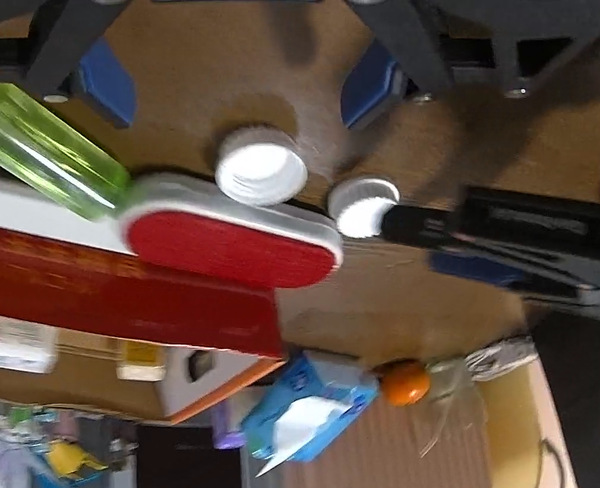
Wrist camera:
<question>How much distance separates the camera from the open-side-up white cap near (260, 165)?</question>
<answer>About 0.204m.</answer>
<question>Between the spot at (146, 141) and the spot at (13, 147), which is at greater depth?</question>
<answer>The spot at (146, 141).</answer>
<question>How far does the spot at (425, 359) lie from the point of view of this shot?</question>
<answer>About 0.584m.</answer>
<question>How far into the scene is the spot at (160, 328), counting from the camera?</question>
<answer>About 0.224m.</answer>
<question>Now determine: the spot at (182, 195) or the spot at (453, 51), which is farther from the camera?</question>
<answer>The spot at (182, 195).</answer>
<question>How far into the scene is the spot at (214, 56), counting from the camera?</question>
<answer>About 0.165m.</answer>
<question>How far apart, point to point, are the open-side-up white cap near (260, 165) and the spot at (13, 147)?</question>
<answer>About 0.112m.</answer>
